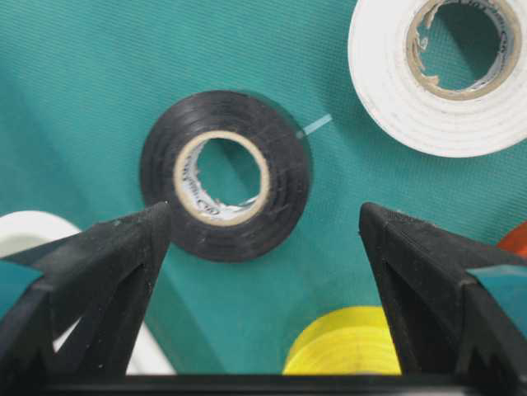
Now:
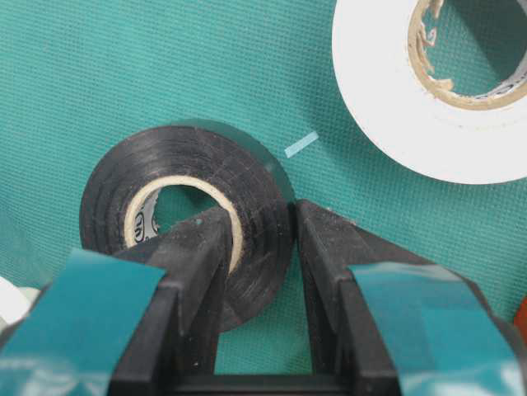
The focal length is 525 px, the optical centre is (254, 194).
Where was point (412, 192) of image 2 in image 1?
[405, 165]
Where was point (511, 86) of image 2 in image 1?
[483, 83]
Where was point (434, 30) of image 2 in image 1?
[426, 38]
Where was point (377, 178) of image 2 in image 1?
[377, 153]
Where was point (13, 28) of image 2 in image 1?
[87, 21]
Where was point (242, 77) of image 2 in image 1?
[273, 69]
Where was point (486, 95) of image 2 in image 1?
[464, 89]
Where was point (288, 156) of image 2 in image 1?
[307, 133]
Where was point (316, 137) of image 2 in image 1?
[330, 119]
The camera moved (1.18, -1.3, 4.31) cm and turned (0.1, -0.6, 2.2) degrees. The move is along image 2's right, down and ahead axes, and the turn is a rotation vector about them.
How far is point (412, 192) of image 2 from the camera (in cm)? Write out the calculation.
In image 1: (405, 165)
Lens distortion: small
With the camera's turn undone = (405, 165) rotated by (-0.1, 0.6, -2.2) degrees = (410, 160)
Disparity in y = 160 - 192 = -32 px
Pixels from centre = 160 - 194 = -34 px
Depth = (focal length · move down - pixels from centre · move ahead) / disparity = (525 · (-1.3) - (-34) · 4.31) / (-32) = (-682.5 - (-146.54)) / (-32) = -535.96 / (-32) = 16.7 cm
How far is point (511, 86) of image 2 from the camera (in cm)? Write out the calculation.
In image 1: (483, 83)
Lens distortion: small
With the camera's turn undone = (483, 83) rotated by (-0.1, 0.6, -2.2) degrees = (485, 75)
Disparity in x = 485 - 511 = -26 px
Pixels from centre = 485 - 254 = 231 px
Depth = (focal length · move right - pixels from centre · move ahead) / disparity = (525 · 1.18 - 231 · 4.31) / (-26) = (619.5 - 995.61) / (-26) = -376.11 / (-26) = 14.5 cm
